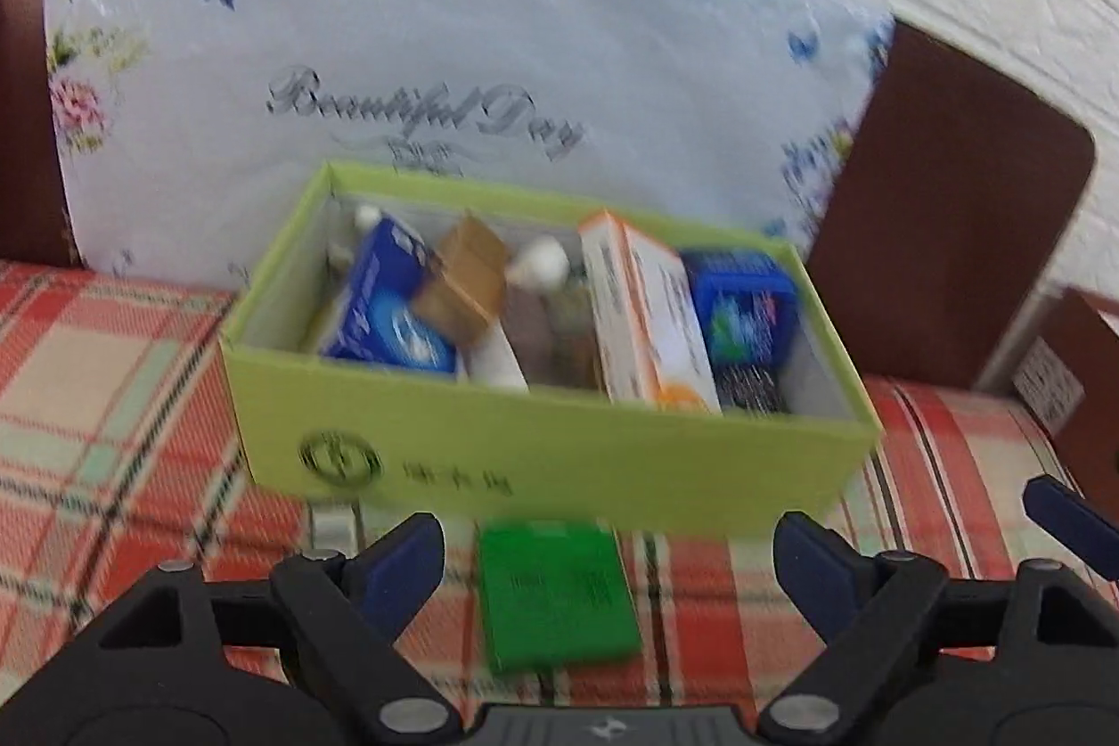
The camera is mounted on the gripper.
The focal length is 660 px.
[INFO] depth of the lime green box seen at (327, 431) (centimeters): 24.6
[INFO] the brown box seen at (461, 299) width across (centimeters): 3.6
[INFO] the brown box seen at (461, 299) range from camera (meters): 0.270
